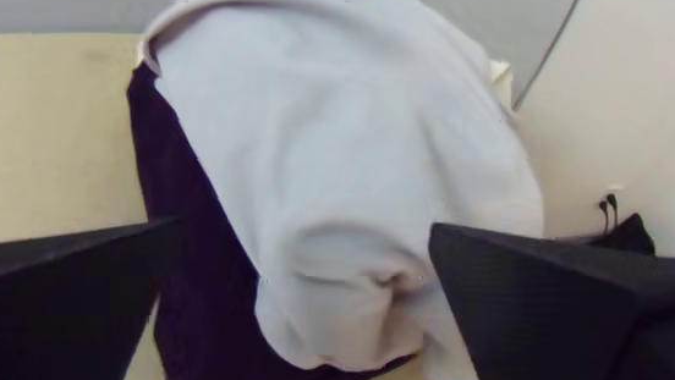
The surface at (281, 17) or the surface at (610, 187), farther from camera? Answer in JSON. Answer: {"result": "surface at (610, 187)"}
Tell me: the surface at (119, 308) or the surface at (44, 109), which is nearer the camera? Answer in JSON. Answer: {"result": "surface at (119, 308)"}
camera to the surface at (75, 298) distance pls
Measure in cm. No need to be exact. Answer in JSON. Answer: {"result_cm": 6}
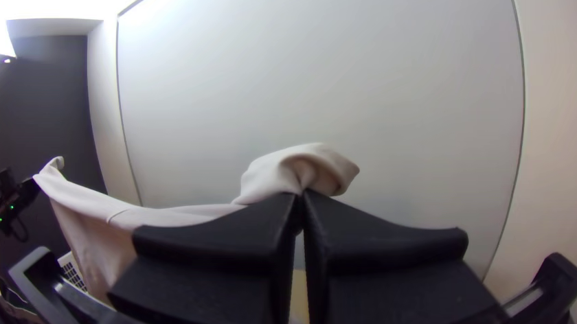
The shirt at pixel (273, 176) or the surface at (345, 34), farther from camera? Answer in JSON. Answer: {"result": "surface at (345, 34)"}
Tell me: the surface at (221, 43) or the surface at (145, 268), which is nearer the camera? Answer in JSON. Answer: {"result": "surface at (145, 268)"}
camera to the surface at (457, 109) distance pls
Measure in cm. No need to be exact. Answer in JSON. Answer: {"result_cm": 58}
